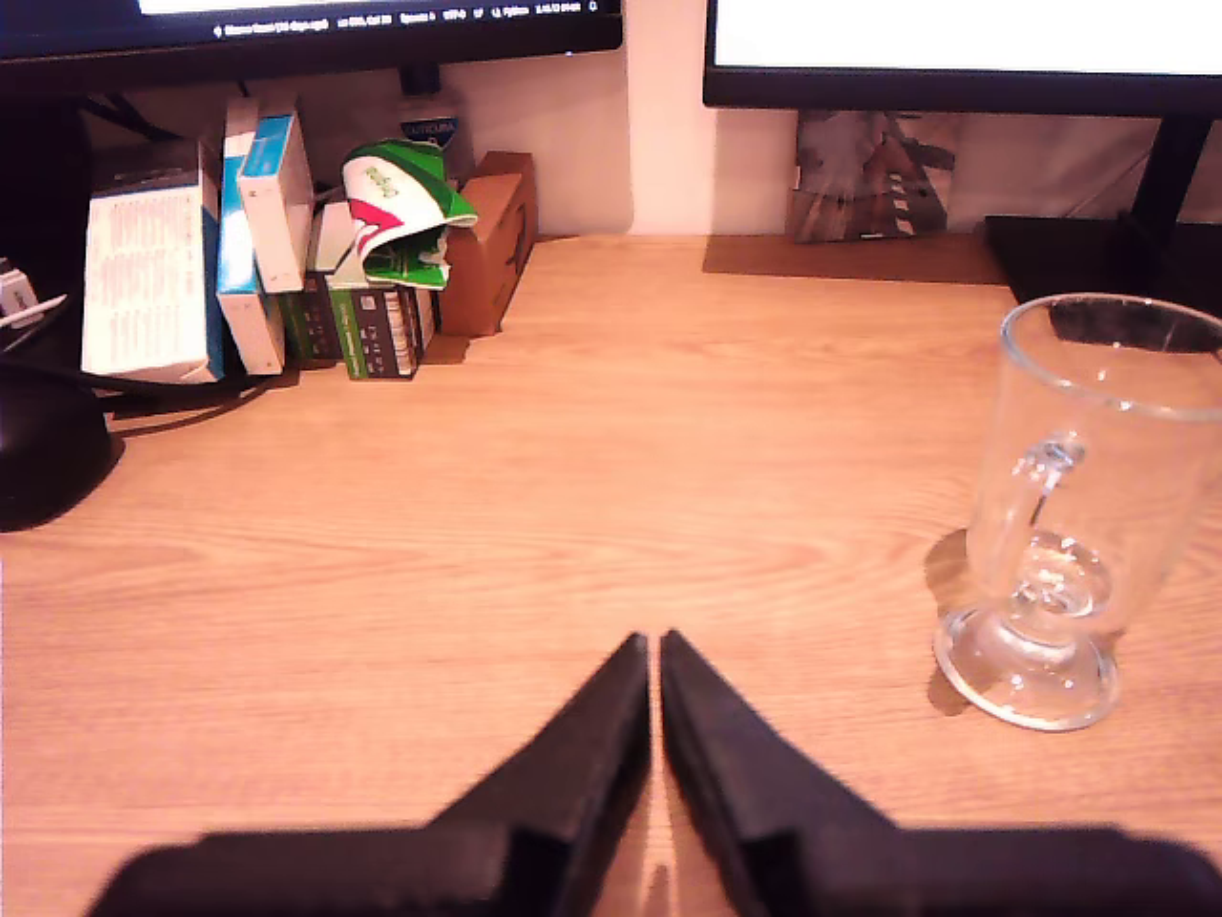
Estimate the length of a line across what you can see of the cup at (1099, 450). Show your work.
True span: about 12.7 cm
Edge pixels: (1039, 729), (1133, 296)
Span in the image = sqrt((1133 - 1039)^2 + (729 - 296)^2) = 443 px
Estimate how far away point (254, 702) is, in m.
0.268
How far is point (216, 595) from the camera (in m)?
0.308
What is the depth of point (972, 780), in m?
0.244
